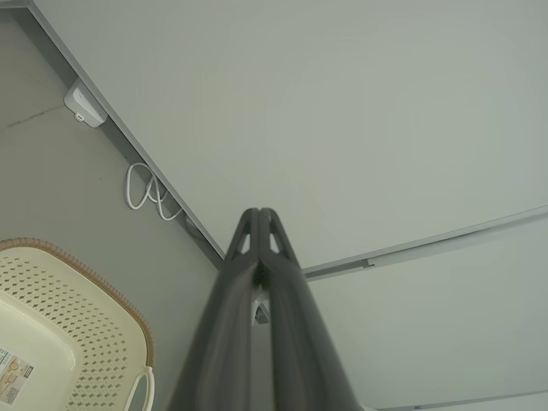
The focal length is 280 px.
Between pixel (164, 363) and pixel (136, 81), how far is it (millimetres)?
647 millimetres

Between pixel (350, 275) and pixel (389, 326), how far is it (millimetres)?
327 millimetres

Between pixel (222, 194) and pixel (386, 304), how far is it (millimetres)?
700 millimetres

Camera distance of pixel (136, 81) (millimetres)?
591 millimetres

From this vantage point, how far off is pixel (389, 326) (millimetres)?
1070 millimetres

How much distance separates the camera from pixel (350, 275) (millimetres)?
928 millimetres

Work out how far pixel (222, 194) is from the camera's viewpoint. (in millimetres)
763 millimetres

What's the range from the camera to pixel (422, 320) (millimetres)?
1030 millimetres

